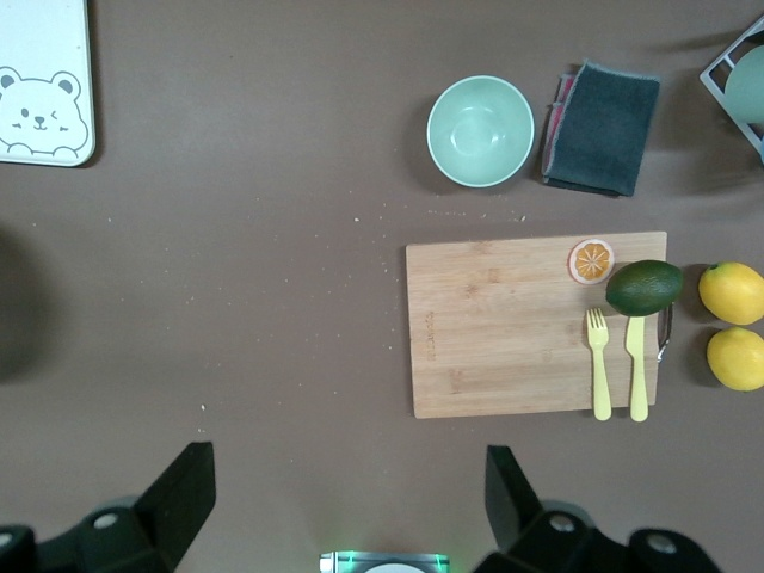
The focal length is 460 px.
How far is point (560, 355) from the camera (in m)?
0.605
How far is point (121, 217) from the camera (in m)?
0.591
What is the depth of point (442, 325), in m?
0.599
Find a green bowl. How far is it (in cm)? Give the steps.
Location: (481, 118)
Edges: (480, 75), (480, 186)
Size in pixels = 186 - 75 = 111 px
Real size ~ 12.0 cm
Distance from the camera = focal length * real size / size in pixels = 460 * 12.0 / 111 = 49.7 cm
